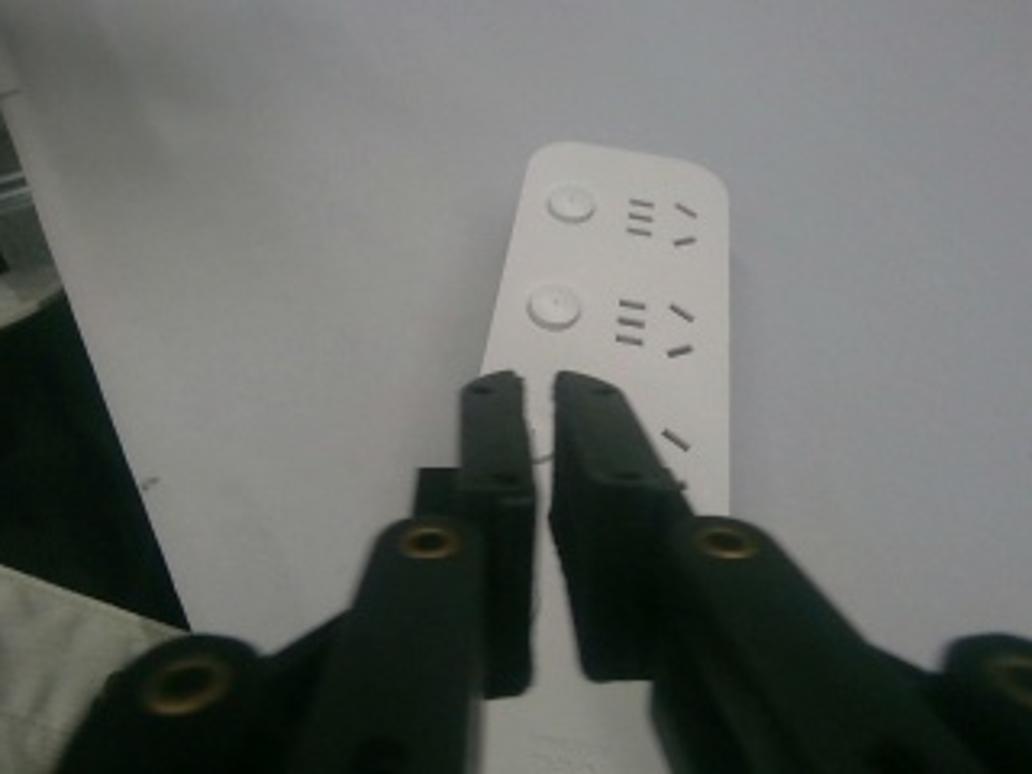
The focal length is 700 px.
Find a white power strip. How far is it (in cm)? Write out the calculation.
Pixel: (611, 307)
Edge pixels: (491, 327), (727, 327)
Apparent size = 727 - 491 = 236 px
True size: about 6.8 cm
Depth = focal length * true size / apparent size = 700 * 6.8 / 236 = 20.2 cm
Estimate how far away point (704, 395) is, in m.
0.188
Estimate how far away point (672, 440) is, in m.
0.181
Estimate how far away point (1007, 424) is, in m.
0.227
